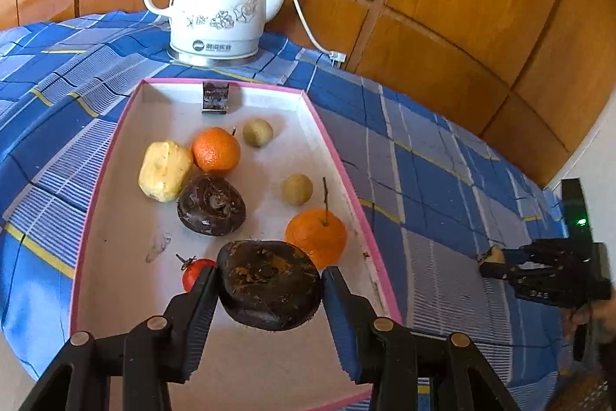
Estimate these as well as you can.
If the yellow fruit @ (167, 163) were pushed a little toward the right edge of the frame, would it get farther from the centre?
a) no
b) yes
Answer:
a
Should a gripper that must stay clear of the dark brown fruit @ (272, 283) avoid moving left from the yellow fruit @ (167, 163), as seen by the camera?
a) yes
b) no
Answer:
b
